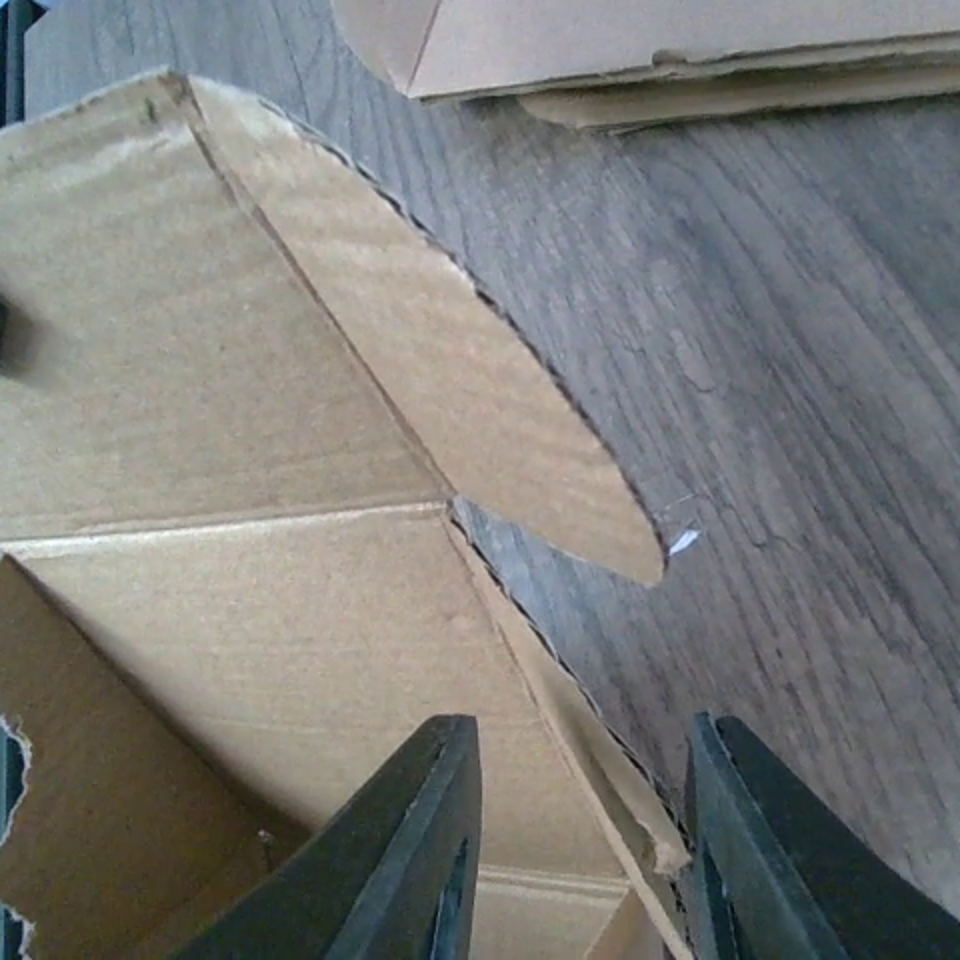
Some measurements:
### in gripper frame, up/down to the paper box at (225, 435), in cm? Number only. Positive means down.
-3.3

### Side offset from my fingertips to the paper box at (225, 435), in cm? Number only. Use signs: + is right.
-4.7

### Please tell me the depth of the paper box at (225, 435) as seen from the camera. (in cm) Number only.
10.2

